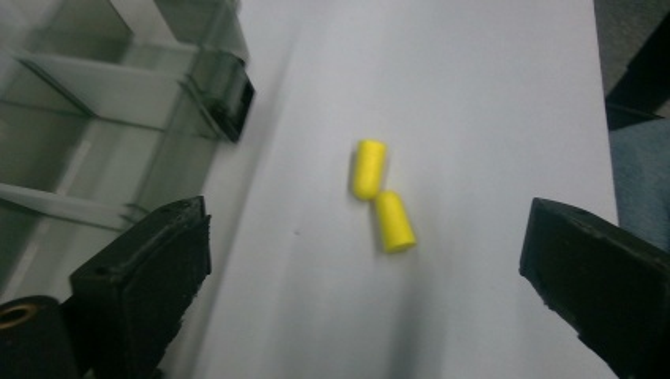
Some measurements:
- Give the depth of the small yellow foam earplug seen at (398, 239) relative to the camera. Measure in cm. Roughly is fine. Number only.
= 12
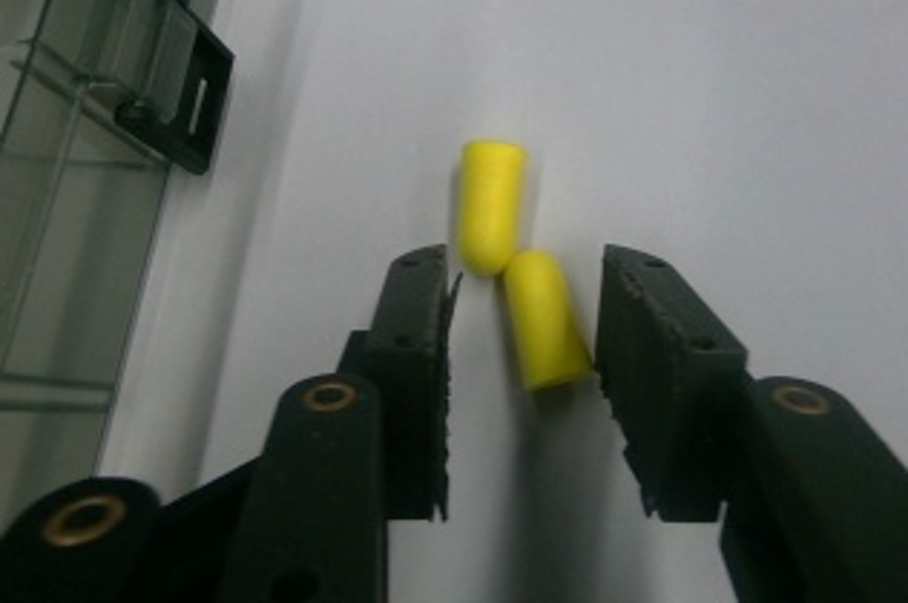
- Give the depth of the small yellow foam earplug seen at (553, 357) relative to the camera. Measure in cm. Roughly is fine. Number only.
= 9
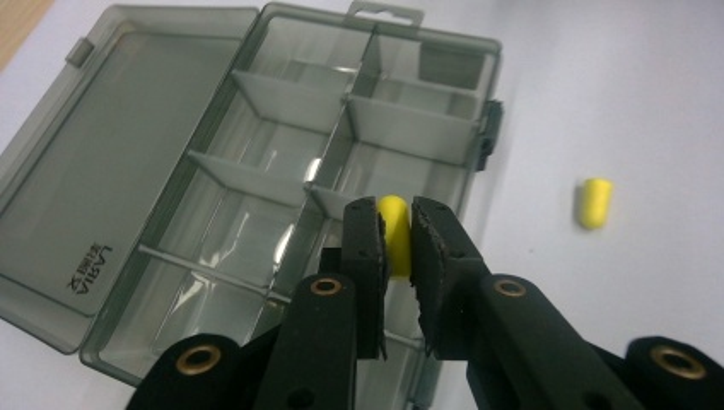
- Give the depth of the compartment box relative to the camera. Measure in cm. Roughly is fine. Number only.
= 19
